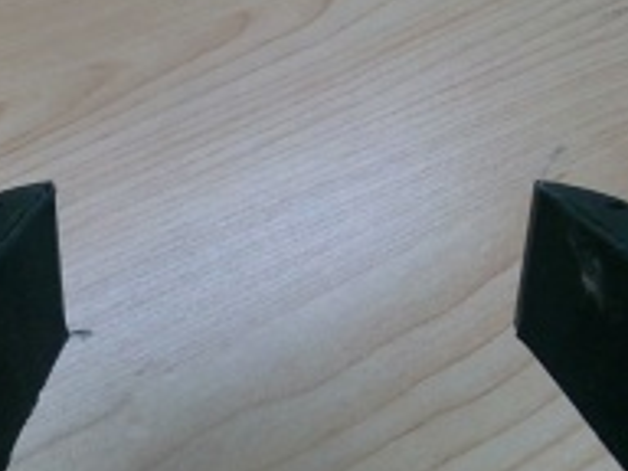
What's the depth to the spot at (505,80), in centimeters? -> The camera is 22.9 centimeters from the spot at (505,80).
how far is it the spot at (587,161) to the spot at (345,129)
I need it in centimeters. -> Around 7.2 centimeters, point to point.
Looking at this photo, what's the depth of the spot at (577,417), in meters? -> 0.181 meters from the camera.
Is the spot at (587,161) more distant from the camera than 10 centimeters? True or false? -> True
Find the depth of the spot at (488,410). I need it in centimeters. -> It's about 17.8 centimeters away.
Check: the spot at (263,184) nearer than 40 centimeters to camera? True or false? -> True
